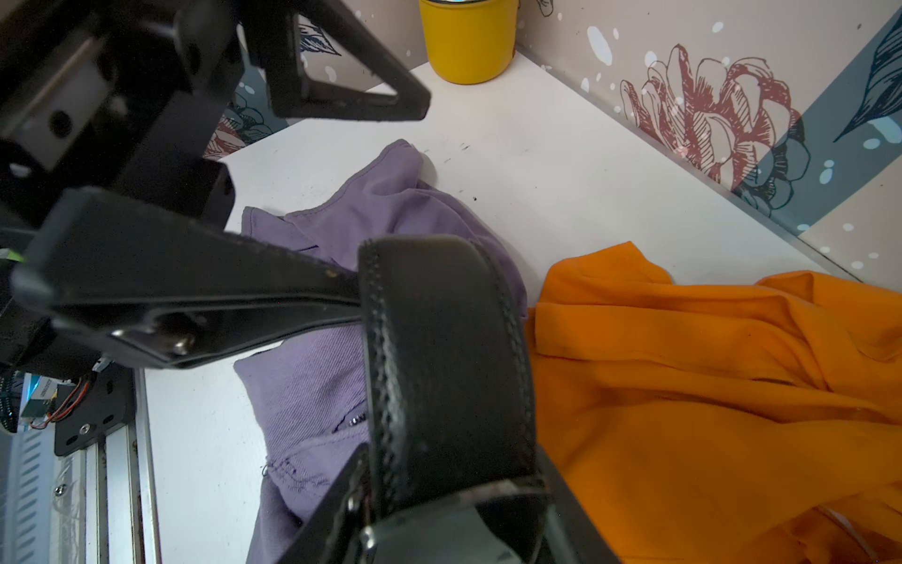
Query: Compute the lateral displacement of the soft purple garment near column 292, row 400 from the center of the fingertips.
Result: 0.132 m left
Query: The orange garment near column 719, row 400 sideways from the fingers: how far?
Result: 0.219 m right
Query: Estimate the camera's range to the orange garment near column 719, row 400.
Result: about 0.258 m
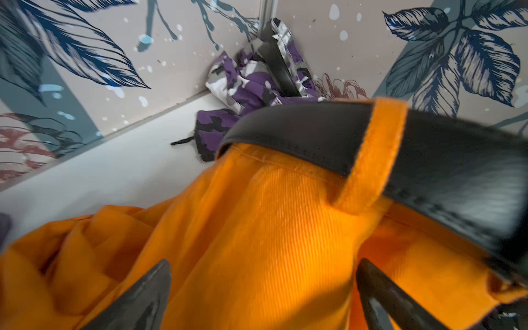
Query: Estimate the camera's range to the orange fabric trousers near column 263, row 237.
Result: about 0.085 m
